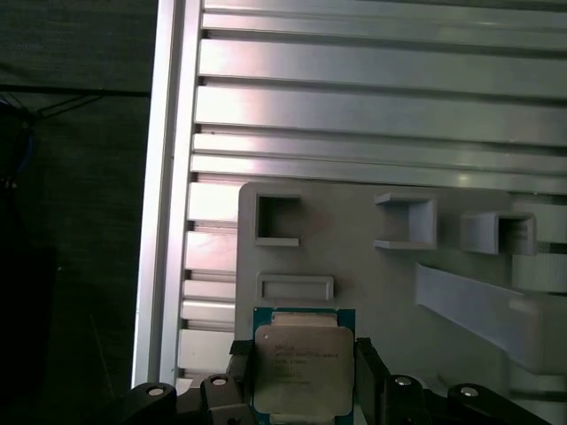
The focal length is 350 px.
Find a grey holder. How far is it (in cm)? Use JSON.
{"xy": [410, 212], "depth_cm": 27.3}
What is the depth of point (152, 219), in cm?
28.6
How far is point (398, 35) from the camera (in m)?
0.288
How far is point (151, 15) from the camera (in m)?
1.164
